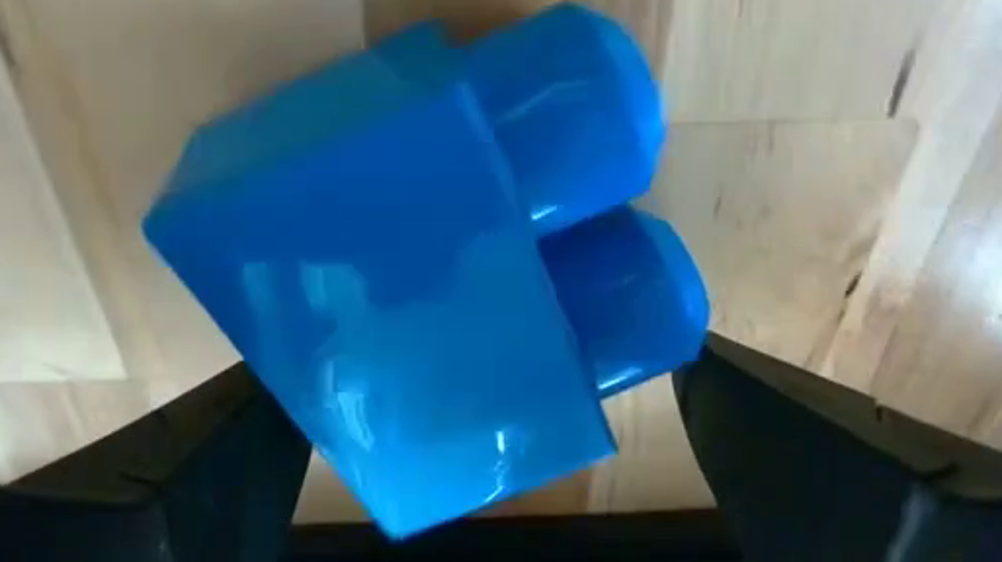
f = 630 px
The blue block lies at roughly 0.071 meters from the camera.
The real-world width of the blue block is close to 0.053 meters.
